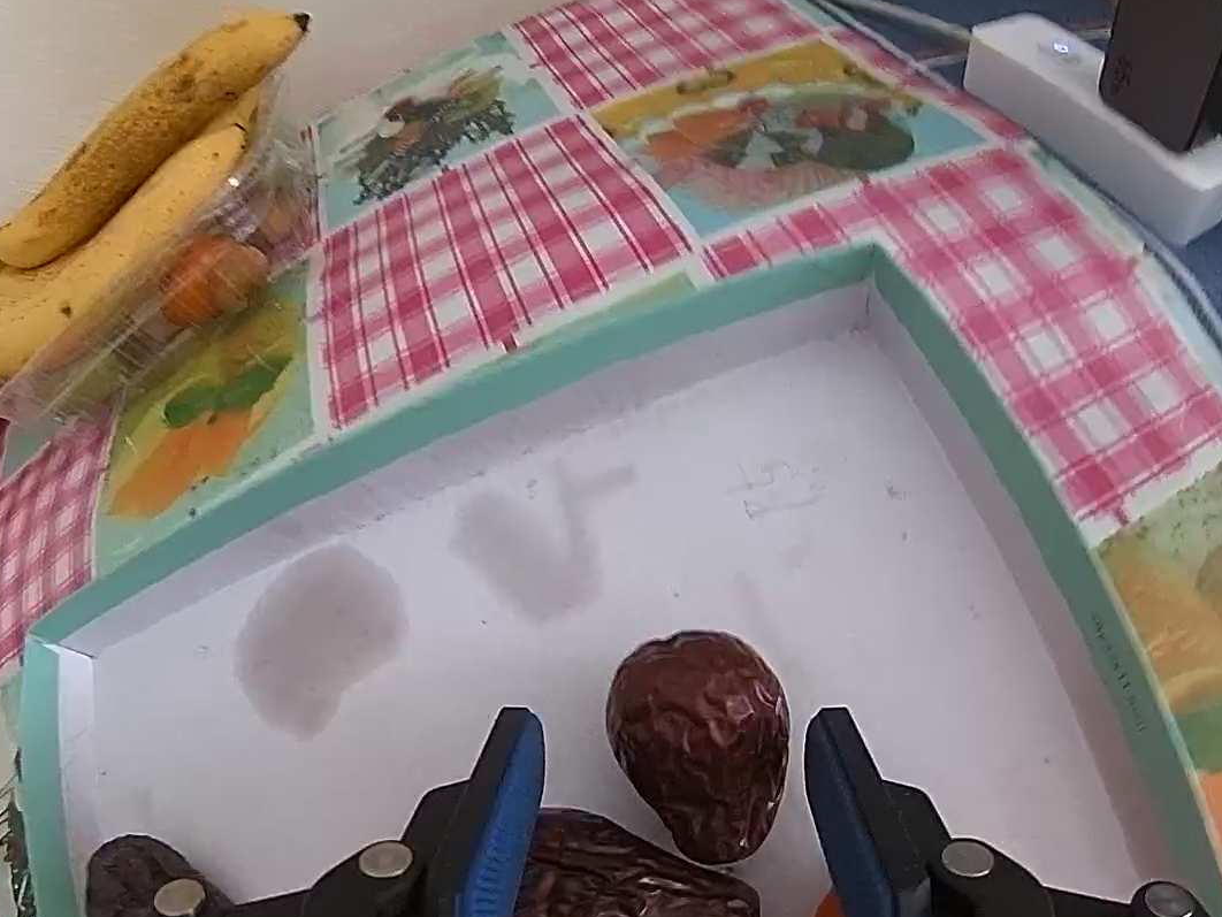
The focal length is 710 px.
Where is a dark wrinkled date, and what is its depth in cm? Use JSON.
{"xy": [694, 702], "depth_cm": 11.6}
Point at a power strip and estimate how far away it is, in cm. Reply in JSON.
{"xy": [1032, 69], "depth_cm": 18.6}
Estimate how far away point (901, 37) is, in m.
0.241
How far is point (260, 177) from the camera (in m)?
0.194
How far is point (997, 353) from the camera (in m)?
0.169
